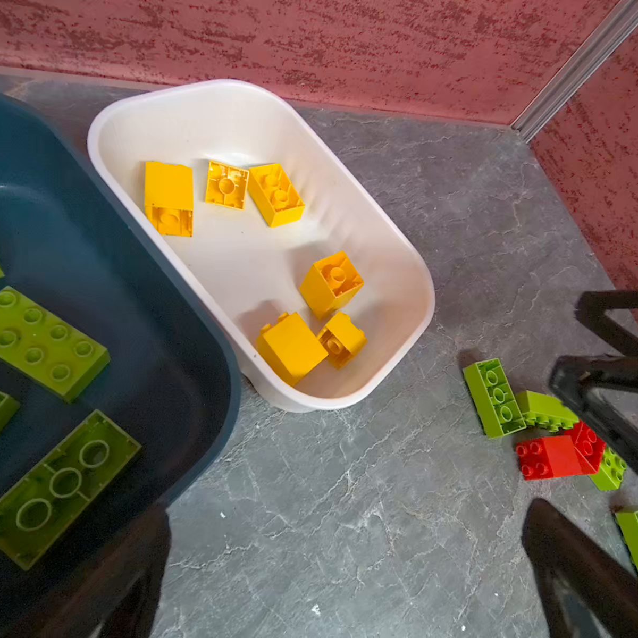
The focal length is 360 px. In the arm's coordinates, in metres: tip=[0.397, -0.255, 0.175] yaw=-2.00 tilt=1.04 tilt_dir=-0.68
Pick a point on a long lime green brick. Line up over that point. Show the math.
Long lime green brick: pixel (41, 506)
Spot straight below the gripper: (241, 532)
Error right in the image ≈ -0.101 m
Error up in the image ≈ 0.010 m
Image right, in the arm's axes = (cos(yaw), sin(yaw)) = (cos(-2.00), sin(-2.00)) = (-0.416, -0.909)
Image up, in the arm's axes = (-sin(yaw), cos(yaw)) = (0.909, -0.416)
Move = error right · image right + error up · image up = -0.101 · (-0.416, -0.909) + 0.010 · (0.909, -0.416) = (0.051, 0.088) m
Target = tip + move = (0.397, -0.255) + (0.051, 0.088) = (0.448, -0.167) m
Length of the move = √(0.051² + 0.088²) = 0.102 m
Lined up before the move (within 0.02 m)? 0.102 ≥ 0.02, so no
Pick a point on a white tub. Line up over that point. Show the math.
White tub: pixel (243, 264)
Spot straight below the gripper: (241, 532)
Error right in the image ≈ -0.024 m
Error up in the image ≈ 0.180 m
Image right, in the arm's axes = (cos(yaw), sin(yaw)) = (cos(-2.00), sin(-2.00)) = (-0.416, -0.909)
Image up, in the arm's axes = (-sin(yaw), cos(yaw)) = (0.909, -0.416)
Move = error right · image right + error up · image up = -0.024 · (-0.416, -0.909) + 0.180 · (0.909, -0.416) = (0.174, -0.053) m
Target = tip + move = (0.397, -0.255) + (0.174, -0.053) = (0.571, -0.308) m
Length of the move = √(0.174² + (-0.053)²) = 0.182 m
Lined up before the move (within 0.02 m)? 0.182 ≥ 0.02, so no
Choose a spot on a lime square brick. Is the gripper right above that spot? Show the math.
Lime square brick: pixel (9, 326)
Spot straight below the gripper: (241, 532)
Error right in the image ≈ -0.144 m
Error up in the image ≈ 0.093 m
Image right, in the arm's axes = (cos(yaw), sin(yaw)) = (cos(-2.00), sin(-2.00)) = (-0.416, -0.909)
Image up, in the arm's axes = (-sin(yaw), cos(yaw)) = (0.909, -0.416)
Move = error right · image right + error up · image up = -0.144 · (-0.416, -0.909) + 0.093 · (0.909, -0.416) = (0.144, 0.092) m
Target = tip + move = (0.397, -0.255) + (0.144, 0.092) = (0.541, -0.163) m
Length of the move = √(0.144² + 0.092²) = 0.171 m
Lined up (within 0.02 m)? 0.171 ≥ 0.02, so no
